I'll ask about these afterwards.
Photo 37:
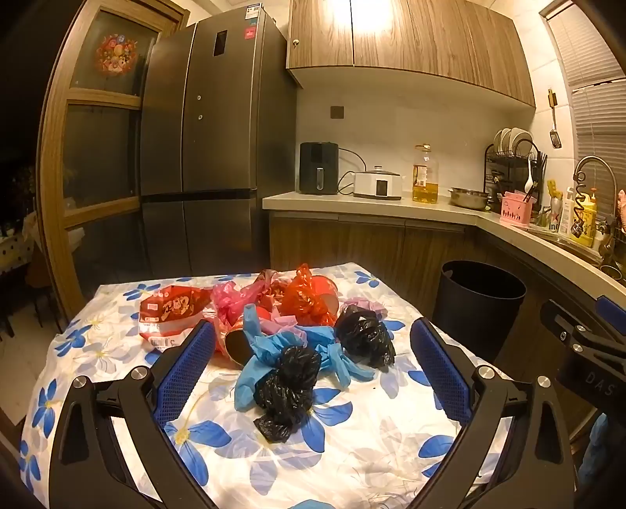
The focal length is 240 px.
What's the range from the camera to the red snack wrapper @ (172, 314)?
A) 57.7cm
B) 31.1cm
B) 31.1cm
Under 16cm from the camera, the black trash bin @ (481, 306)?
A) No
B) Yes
A) No
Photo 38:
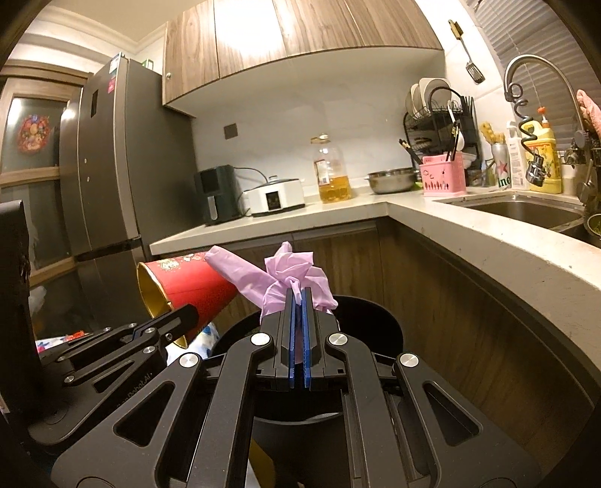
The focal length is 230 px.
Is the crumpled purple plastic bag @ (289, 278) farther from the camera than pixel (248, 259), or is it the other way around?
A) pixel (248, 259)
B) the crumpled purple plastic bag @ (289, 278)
A) pixel (248, 259)
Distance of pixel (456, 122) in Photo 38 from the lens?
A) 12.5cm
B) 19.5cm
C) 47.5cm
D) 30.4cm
C) 47.5cm
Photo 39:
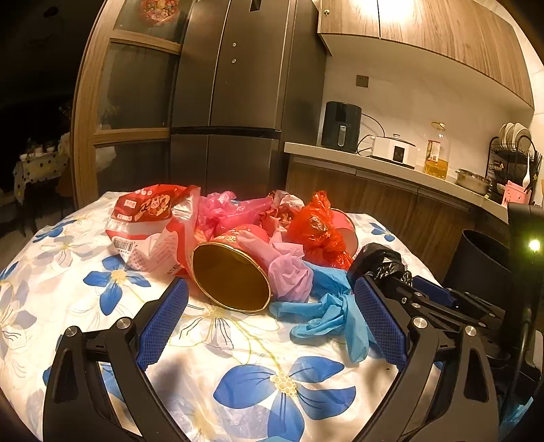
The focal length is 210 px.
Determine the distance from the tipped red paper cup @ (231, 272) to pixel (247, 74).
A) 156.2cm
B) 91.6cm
B) 91.6cm
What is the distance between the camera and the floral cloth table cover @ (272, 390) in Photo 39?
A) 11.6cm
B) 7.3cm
A) 11.6cm
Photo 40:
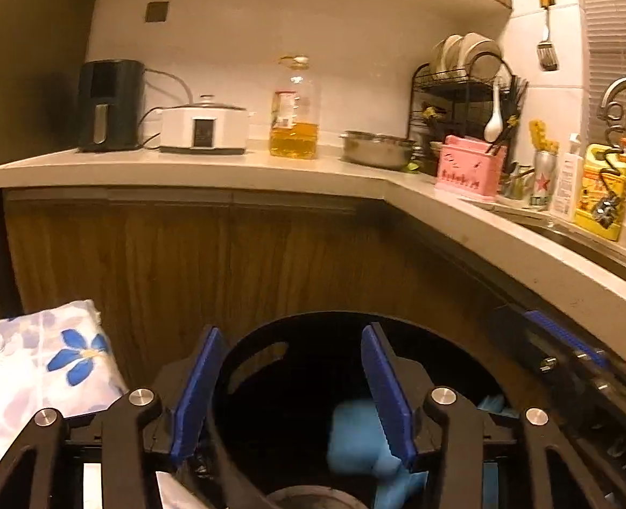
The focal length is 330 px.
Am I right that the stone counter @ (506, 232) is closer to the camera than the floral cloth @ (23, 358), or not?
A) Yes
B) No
B) No
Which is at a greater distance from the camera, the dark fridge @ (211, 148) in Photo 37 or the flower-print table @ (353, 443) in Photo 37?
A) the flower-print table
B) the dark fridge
B) the dark fridge
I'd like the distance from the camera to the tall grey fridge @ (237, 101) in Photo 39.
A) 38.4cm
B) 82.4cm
B) 82.4cm
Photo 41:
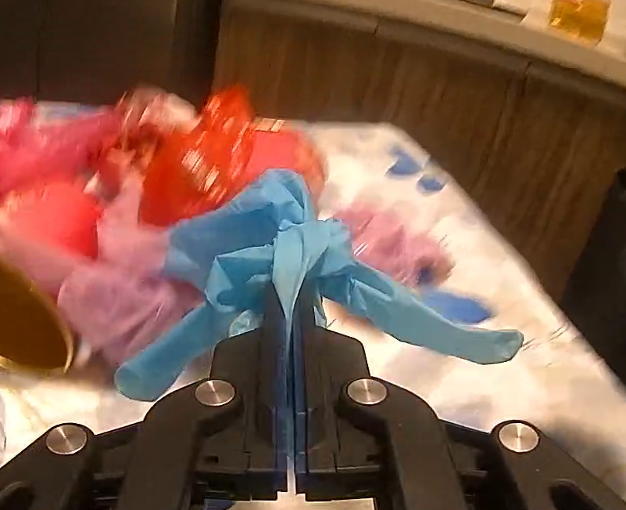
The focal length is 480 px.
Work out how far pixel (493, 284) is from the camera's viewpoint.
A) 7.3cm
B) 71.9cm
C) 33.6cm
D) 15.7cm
C) 33.6cm
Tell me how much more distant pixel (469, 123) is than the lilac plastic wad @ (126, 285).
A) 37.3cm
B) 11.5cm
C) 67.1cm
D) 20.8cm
C) 67.1cm
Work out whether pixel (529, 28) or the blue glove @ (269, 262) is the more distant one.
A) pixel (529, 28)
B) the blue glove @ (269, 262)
A) pixel (529, 28)
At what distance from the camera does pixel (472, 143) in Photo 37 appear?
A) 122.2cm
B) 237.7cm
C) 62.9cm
A) 122.2cm
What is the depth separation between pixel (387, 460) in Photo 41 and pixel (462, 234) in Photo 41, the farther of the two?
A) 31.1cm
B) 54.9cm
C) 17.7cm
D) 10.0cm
A) 31.1cm
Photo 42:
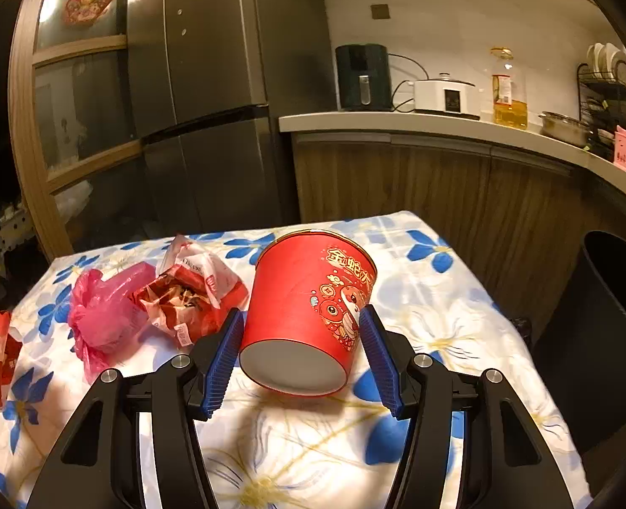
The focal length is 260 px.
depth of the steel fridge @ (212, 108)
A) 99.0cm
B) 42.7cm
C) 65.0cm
C) 65.0cm
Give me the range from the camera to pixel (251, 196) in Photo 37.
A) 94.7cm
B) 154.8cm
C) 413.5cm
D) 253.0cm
A) 94.7cm
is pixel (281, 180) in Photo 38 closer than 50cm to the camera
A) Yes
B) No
B) No
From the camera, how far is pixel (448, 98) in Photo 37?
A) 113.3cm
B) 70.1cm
A) 113.3cm
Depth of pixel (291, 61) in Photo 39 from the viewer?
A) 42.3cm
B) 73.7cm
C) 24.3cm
B) 73.7cm
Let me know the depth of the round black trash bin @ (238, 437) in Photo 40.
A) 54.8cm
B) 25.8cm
B) 25.8cm
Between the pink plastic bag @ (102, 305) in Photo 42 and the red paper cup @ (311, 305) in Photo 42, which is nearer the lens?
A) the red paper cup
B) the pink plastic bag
A) the red paper cup
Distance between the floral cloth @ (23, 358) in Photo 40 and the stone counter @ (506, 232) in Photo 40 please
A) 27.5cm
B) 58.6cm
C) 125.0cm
B) 58.6cm
